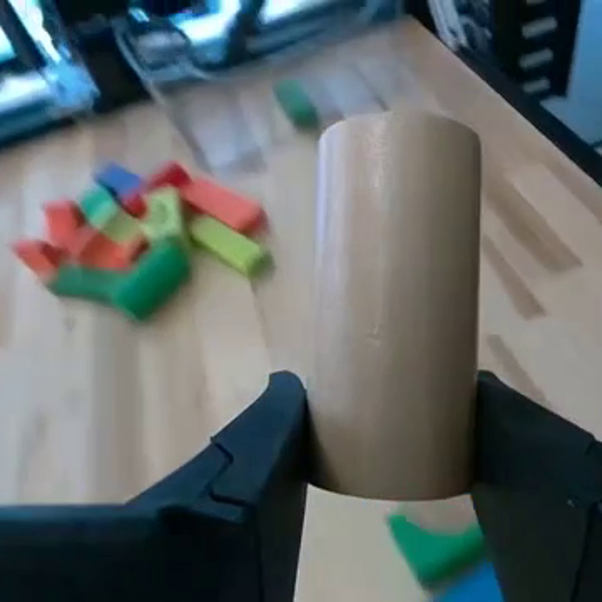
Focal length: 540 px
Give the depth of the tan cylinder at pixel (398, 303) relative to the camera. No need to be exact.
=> Approx. 8 cm
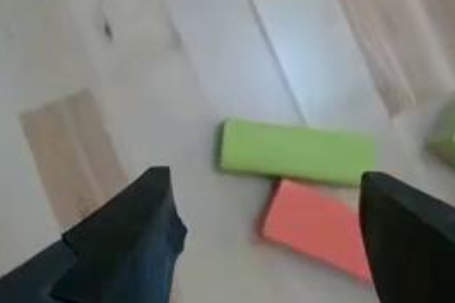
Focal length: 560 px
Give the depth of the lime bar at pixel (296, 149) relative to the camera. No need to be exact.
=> Approx. 27 cm
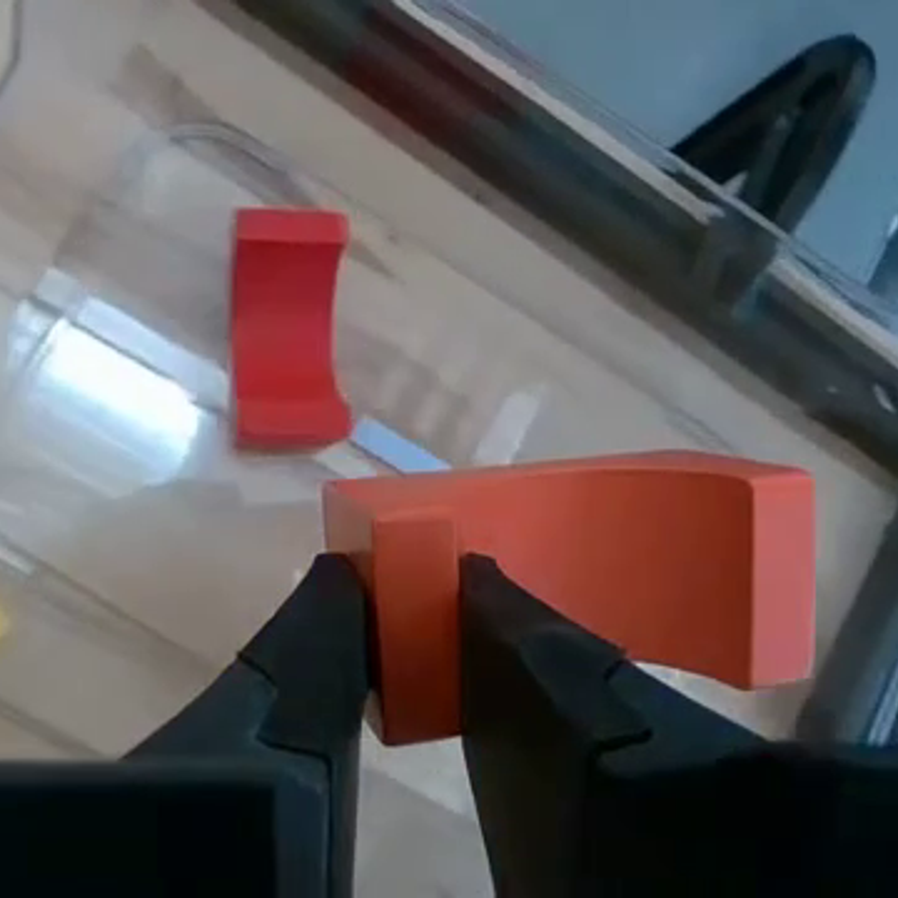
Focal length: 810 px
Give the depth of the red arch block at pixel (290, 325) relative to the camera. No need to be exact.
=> Approx. 23 cm
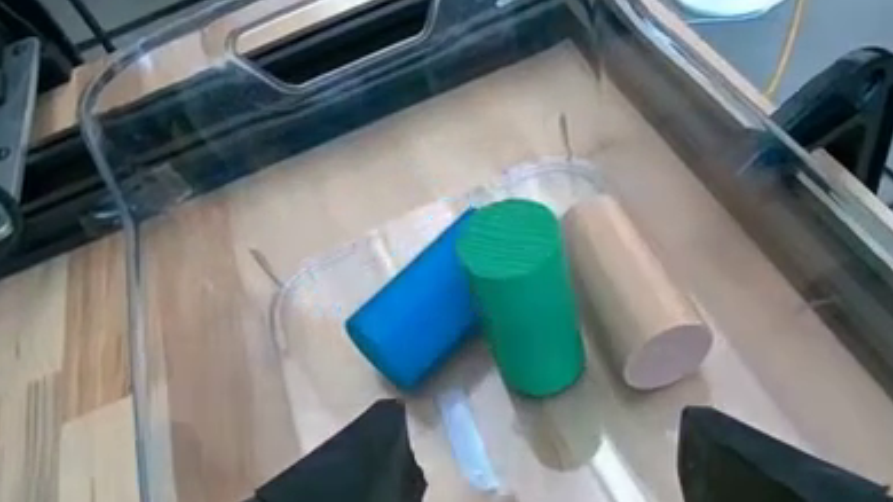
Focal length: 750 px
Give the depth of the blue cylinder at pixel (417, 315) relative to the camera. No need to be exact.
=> Approx. 24 cm
